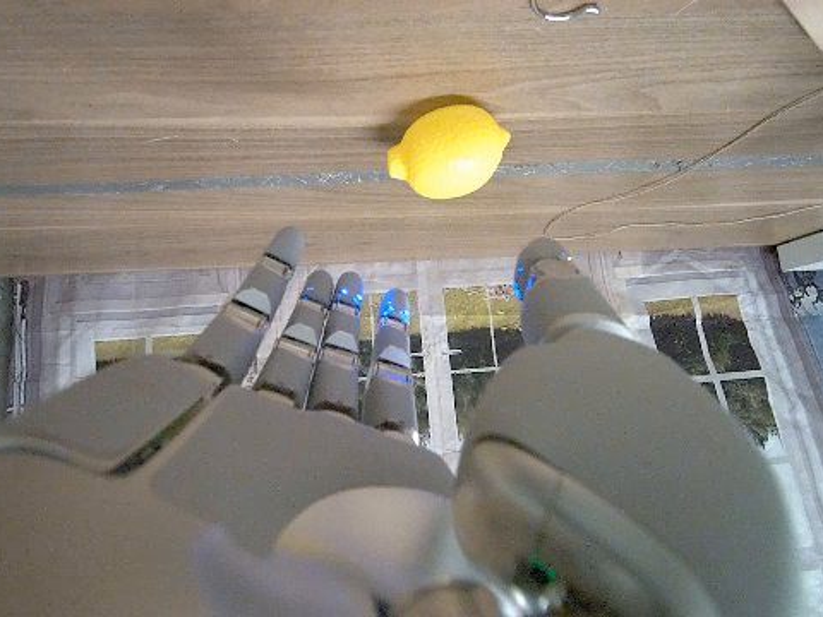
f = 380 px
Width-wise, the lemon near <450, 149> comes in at 6.6 centimeters.
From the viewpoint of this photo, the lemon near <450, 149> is 26.3 centimeters away.
